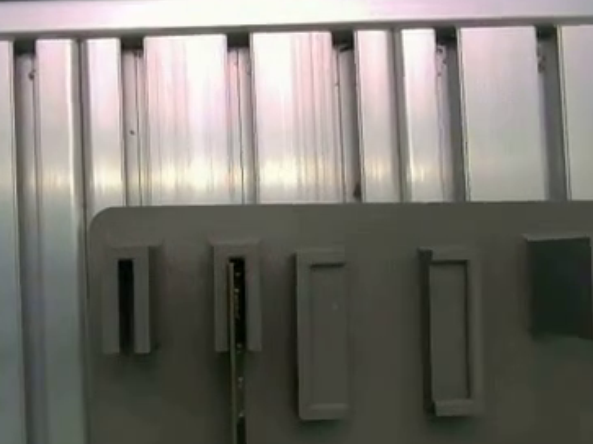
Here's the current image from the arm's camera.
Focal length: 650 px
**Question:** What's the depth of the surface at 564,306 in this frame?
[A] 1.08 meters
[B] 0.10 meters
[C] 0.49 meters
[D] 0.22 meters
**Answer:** [D] 0.22 meters

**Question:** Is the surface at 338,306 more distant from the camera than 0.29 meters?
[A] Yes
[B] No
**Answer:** [B] No

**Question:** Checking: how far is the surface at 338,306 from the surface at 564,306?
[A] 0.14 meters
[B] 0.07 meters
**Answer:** [B] 0.07 meters

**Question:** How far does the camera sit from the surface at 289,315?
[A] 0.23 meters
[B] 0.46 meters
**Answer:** [A] 0.23 meters

